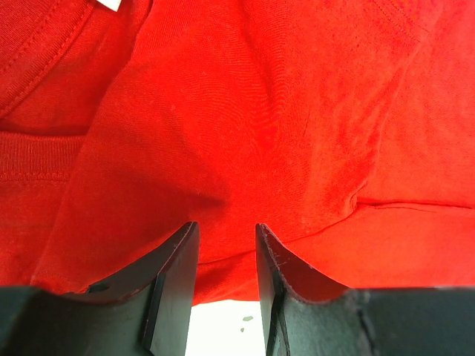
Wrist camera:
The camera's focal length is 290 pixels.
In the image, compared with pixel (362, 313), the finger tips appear higher.
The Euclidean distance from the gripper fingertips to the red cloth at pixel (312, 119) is 8.3cm.
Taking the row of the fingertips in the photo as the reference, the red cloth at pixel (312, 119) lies above it.
